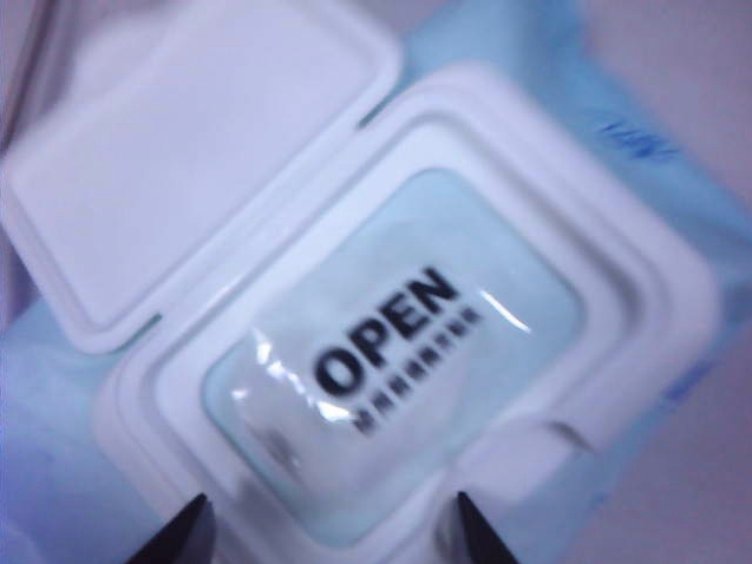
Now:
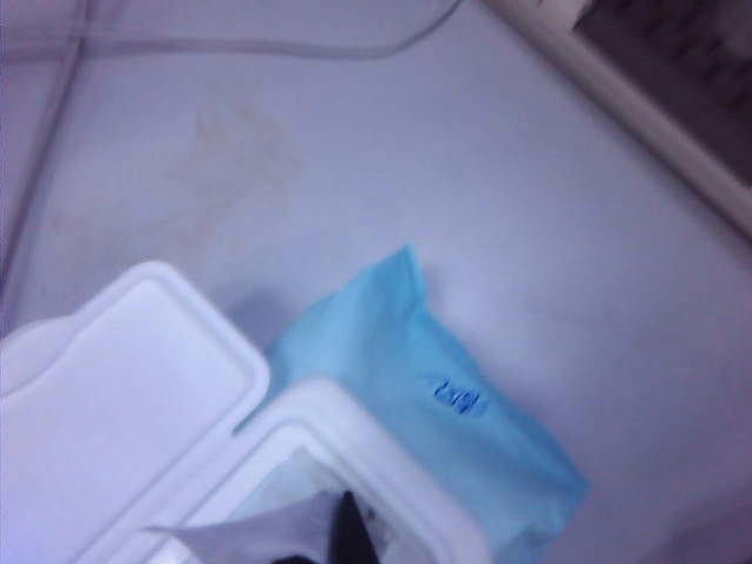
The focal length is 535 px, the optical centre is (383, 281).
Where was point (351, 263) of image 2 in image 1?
out of view
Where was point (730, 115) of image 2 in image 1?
out of view
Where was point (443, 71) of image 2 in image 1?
out of view
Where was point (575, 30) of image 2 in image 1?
out of view
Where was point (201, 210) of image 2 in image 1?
out of view
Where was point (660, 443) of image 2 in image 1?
out of view
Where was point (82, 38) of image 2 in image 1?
out of view
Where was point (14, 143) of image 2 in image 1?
out of view
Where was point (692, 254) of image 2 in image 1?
out of view
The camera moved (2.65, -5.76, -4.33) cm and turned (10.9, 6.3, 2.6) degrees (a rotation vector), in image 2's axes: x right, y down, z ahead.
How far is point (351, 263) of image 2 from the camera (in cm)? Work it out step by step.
Same point in image 1: out of view, so can't triangulate
Depth ≈ 23.9 cm
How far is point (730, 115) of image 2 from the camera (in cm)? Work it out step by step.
Same point in image 1: out of view, so can't triangulate
Depth ≈ 25.3 cm
